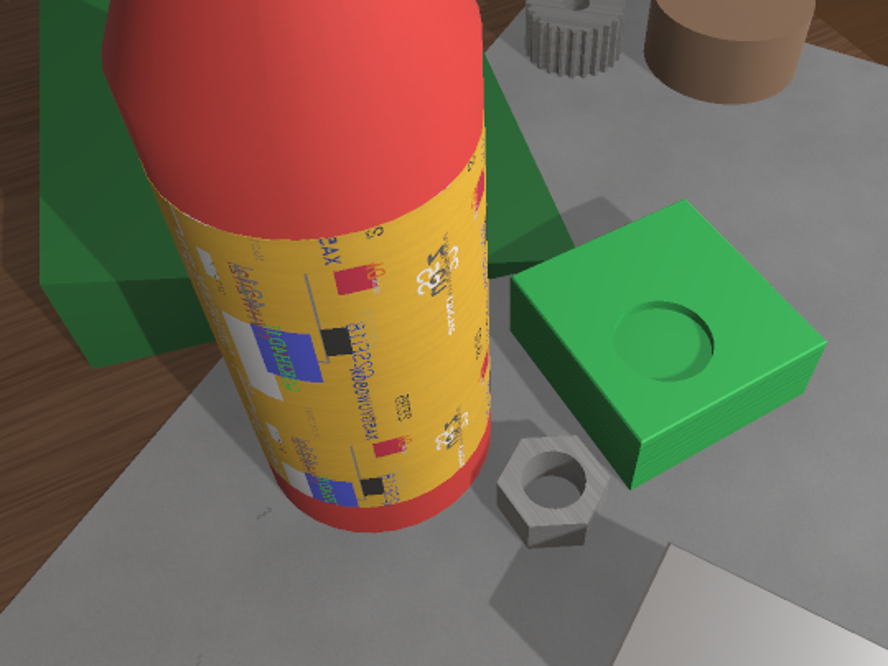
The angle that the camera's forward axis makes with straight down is 38 deg.
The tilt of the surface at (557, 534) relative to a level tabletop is 90 deg.
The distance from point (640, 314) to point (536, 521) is 68 mm.
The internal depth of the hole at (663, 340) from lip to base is 3 mm.
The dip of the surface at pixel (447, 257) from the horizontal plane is 90 deg.
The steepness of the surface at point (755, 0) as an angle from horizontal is 0 deg.
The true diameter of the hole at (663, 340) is 28 mm.
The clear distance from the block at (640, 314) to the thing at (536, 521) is 7 mm.
